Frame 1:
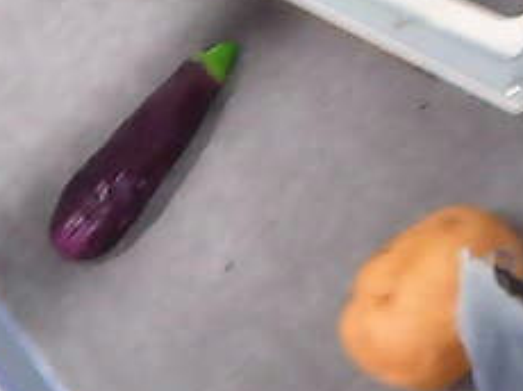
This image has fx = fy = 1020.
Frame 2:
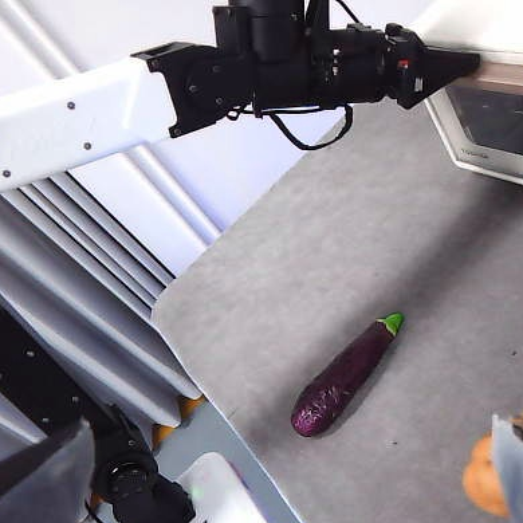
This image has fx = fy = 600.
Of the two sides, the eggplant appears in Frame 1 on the left.
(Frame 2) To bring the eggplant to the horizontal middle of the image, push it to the left.
